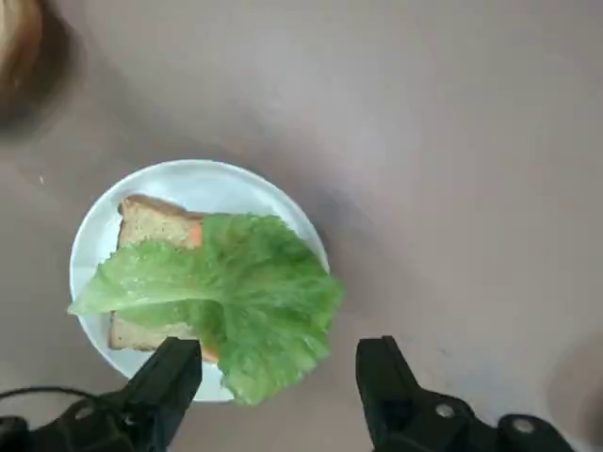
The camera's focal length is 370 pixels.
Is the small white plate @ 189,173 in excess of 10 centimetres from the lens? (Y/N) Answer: Y
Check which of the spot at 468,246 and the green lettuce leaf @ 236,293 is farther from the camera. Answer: the spot at 468,246
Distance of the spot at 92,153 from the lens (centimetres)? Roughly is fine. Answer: 26 centimetres
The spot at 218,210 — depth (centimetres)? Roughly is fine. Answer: 26 centimetres
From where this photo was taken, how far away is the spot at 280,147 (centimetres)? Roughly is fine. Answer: 26 centimetres
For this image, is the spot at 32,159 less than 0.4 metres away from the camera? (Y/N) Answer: Y
